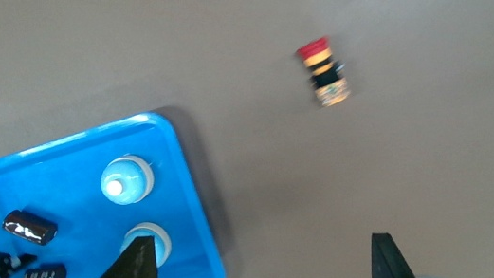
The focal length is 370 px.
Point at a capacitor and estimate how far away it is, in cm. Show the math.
Pixel: (29, 229)
Edge pixels: (6, 217), (53, 236)
Size in the image = √((53 − 6)² + (236 − 217)²) = 51 px
True size ≈ 6.5 cm
Depth = focal length × true size ÷ size in the image = 370 × 6.5 ÷ 51 = 47.2 cm
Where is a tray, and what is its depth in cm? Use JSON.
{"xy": [195, 202], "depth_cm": 46.5}
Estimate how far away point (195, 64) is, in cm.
47.2
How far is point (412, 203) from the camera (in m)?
0.471
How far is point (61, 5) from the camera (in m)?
0.477
